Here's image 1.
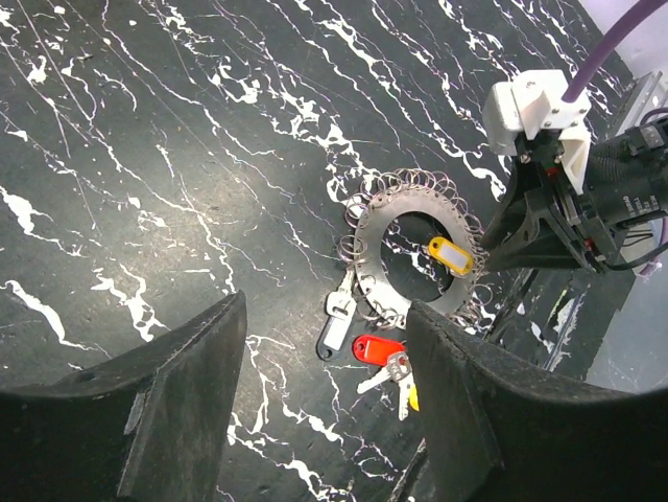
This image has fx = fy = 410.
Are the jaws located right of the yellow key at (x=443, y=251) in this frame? Nope.
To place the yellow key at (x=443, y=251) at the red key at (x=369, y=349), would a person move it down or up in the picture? Down.
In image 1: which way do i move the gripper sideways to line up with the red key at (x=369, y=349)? Right.
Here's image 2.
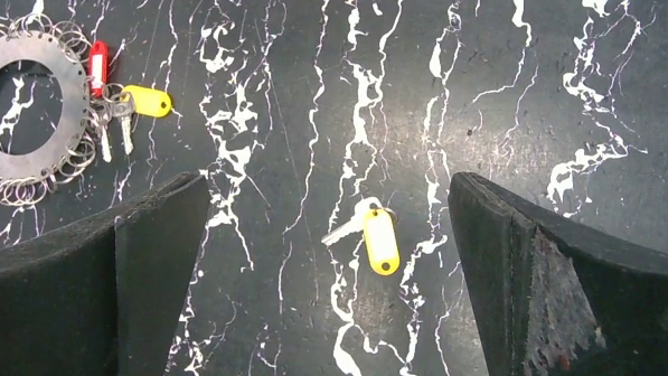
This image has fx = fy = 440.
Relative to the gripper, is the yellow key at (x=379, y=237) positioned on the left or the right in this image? Right.
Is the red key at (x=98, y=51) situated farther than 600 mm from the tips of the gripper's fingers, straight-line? Nope.
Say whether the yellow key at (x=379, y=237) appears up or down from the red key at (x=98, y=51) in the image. Down.
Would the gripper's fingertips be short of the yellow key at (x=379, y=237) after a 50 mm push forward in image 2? Yep.
